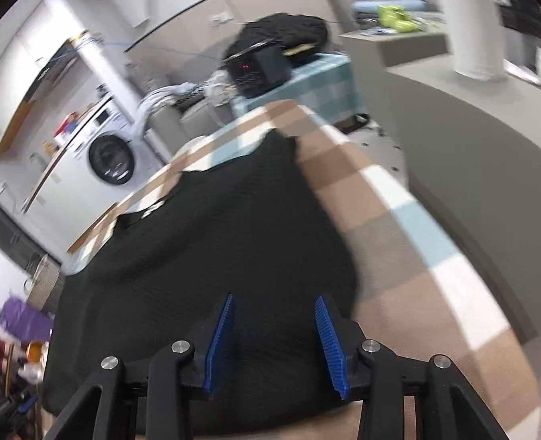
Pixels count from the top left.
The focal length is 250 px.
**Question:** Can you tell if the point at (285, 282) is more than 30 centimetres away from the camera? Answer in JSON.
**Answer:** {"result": false}

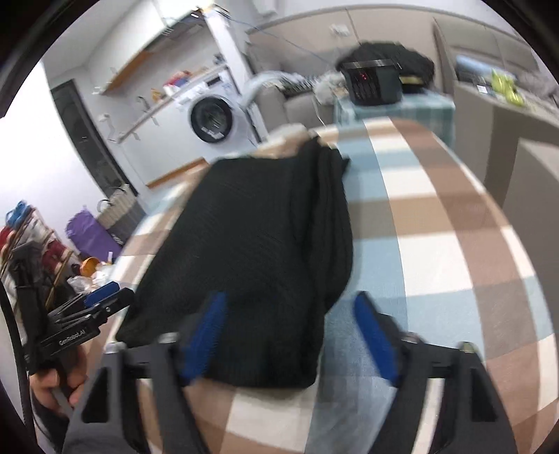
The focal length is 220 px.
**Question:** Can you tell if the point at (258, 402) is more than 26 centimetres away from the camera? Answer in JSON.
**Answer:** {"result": false}

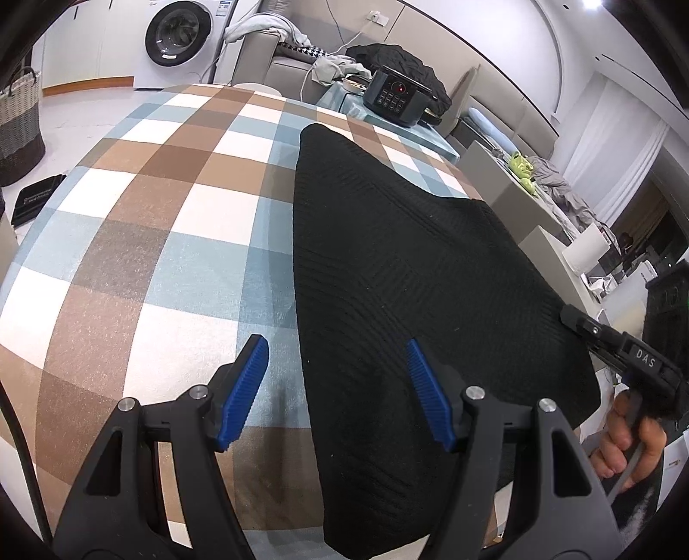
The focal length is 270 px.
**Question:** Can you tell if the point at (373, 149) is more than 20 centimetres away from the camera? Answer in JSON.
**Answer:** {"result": true}

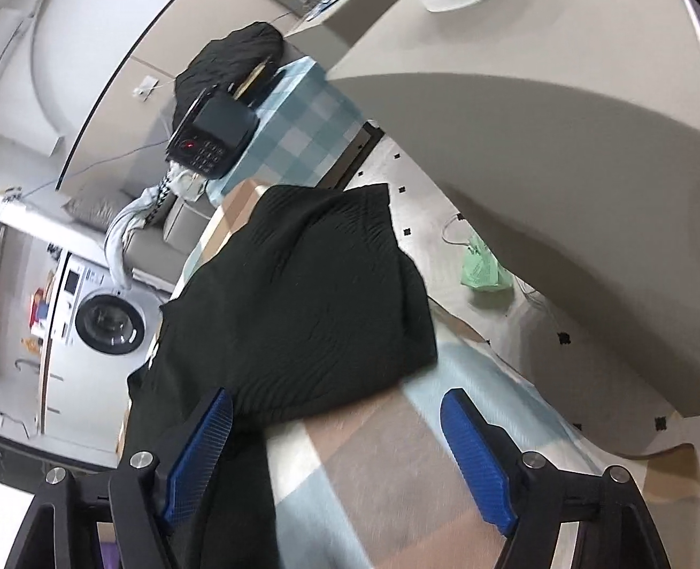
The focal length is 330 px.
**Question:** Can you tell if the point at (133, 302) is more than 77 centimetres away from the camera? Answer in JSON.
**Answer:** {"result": true}

